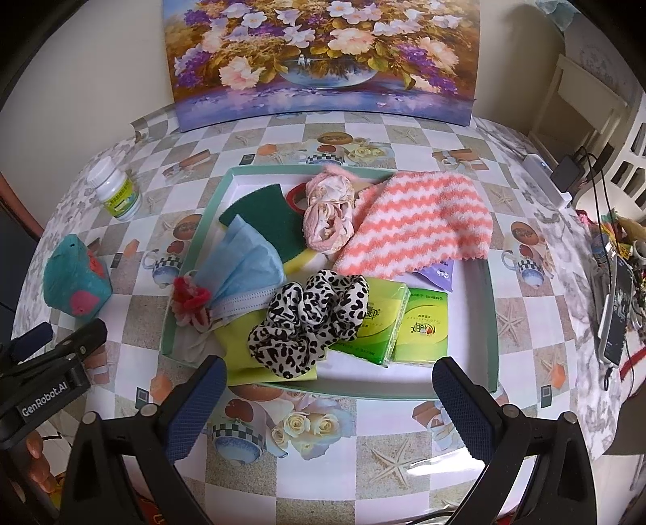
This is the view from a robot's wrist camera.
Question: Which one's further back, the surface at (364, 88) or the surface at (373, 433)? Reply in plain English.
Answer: The surface at (364, 88) is more distant.

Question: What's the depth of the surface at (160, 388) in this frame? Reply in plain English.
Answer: It's 7.5 inches away.

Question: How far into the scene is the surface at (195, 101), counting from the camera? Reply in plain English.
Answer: Somewhere near 13.2 inches.

